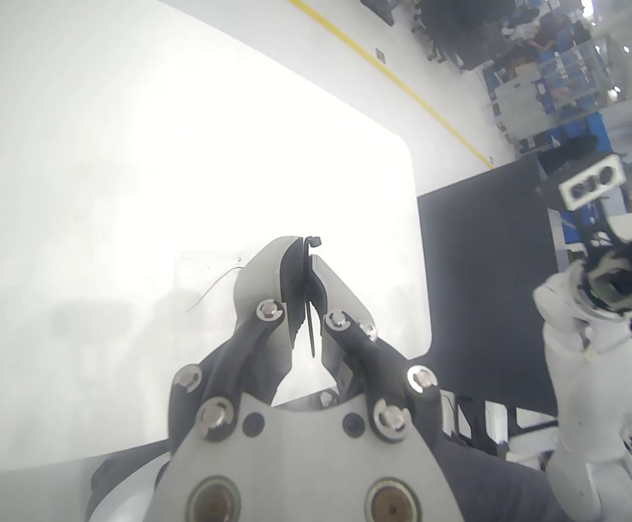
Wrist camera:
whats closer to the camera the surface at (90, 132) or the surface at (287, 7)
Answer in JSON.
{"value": "surface at (90, 132)"}
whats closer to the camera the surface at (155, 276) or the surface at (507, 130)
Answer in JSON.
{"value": "surface at (155, 276)"}
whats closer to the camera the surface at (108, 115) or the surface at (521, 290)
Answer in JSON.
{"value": "surface at (108, 115)"}
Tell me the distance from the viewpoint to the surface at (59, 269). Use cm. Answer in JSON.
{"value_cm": 22}
